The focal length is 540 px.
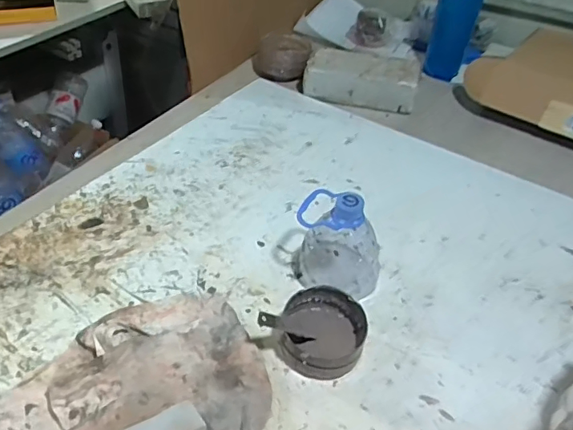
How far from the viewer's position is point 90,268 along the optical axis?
659 mm

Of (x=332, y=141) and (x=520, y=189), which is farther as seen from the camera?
(x=332, y=141)

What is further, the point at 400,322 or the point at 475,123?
the point at 475,123

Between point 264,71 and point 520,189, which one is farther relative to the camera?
point 264,71

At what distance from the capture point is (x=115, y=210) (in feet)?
2.456

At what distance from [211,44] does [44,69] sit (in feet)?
2.912

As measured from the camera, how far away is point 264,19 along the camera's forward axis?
116.2 cm

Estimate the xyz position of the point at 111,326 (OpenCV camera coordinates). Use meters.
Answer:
(-0.183, 0.117, 0.555)

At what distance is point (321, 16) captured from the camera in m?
1.362

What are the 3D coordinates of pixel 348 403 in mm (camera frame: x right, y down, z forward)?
(62, 193, 555)

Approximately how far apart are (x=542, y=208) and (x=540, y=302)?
18.1 centimetres

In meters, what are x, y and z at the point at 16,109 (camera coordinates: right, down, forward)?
(-0.842, -0.329, 1.633)

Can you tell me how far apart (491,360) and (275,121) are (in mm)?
546

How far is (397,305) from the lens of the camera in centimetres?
66.2

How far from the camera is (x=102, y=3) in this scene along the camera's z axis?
1.424m

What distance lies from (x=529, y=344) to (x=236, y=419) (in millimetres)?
343

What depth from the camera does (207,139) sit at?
2.997 feet

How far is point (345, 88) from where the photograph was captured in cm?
102.4

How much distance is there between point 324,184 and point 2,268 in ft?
1.526

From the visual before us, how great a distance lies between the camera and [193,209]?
76.6 centimetres

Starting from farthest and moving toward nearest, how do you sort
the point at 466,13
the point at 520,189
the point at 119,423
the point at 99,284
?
1. the point at 466,13
2. the point at 520,189
3. the point at 99,284
4. the point at 119,423

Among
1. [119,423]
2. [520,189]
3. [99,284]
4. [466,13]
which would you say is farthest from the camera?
[466,13]

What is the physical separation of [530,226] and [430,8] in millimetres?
707
